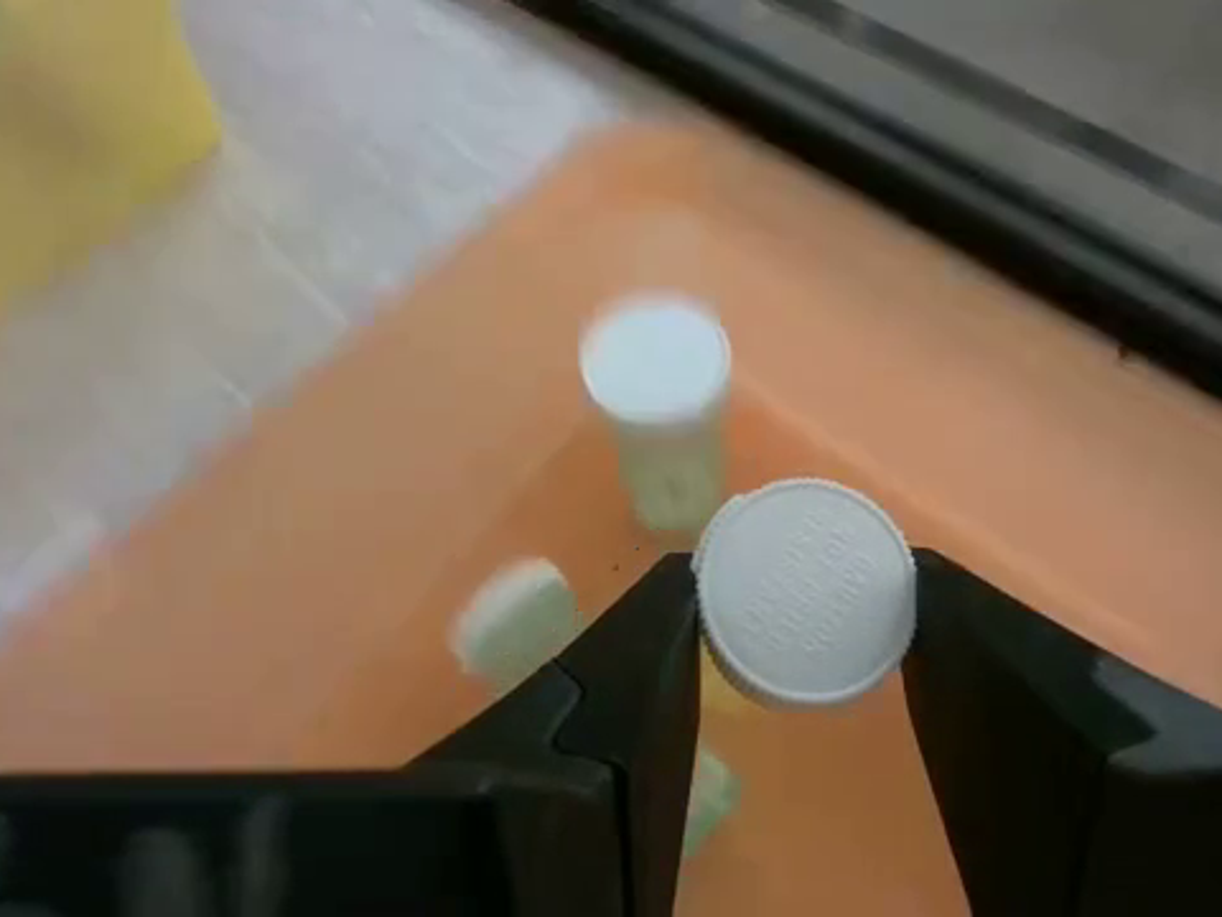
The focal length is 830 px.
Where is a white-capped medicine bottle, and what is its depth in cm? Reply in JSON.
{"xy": [803, 592], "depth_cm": 10.3}
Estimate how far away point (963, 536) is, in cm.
19.7
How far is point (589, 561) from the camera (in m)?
0.20
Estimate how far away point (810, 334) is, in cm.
22.6
